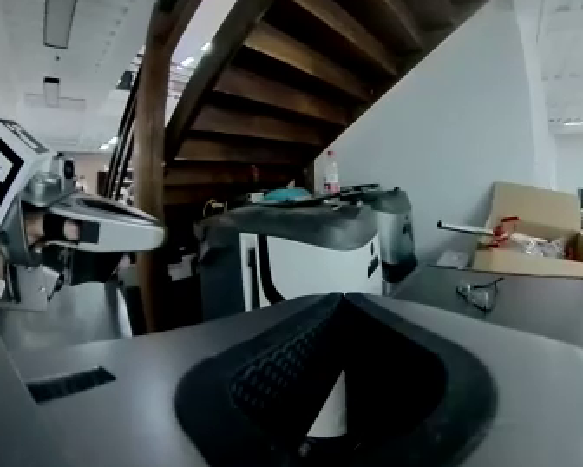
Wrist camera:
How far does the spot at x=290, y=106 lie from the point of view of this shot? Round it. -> 1.5 m.
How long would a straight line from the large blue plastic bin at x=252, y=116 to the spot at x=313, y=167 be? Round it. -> Can't see any large blue plastic bin.
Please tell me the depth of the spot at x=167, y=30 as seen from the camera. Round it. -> 1.2 m.
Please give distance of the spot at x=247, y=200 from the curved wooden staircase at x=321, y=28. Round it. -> 0.9 m.
